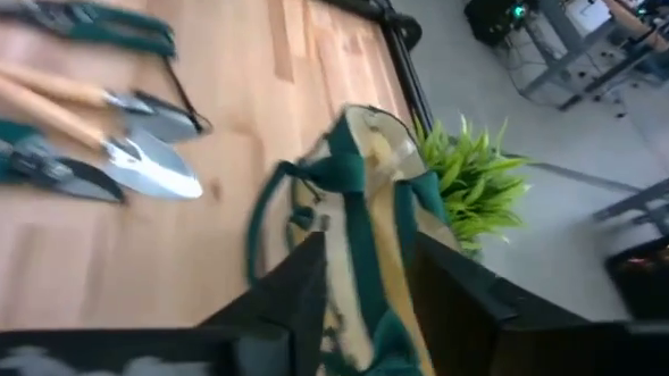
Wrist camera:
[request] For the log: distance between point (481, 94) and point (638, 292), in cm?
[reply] Around 154.0 cm.
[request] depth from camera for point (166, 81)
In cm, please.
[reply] Roughly 36.1 cm.
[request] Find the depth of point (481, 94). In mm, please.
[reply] 2605 mm, roughly.
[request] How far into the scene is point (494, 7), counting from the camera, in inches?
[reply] 117.2 in or so.
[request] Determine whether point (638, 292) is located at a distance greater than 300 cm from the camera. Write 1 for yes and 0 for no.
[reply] 0
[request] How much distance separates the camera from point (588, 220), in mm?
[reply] That's 2433 mm.
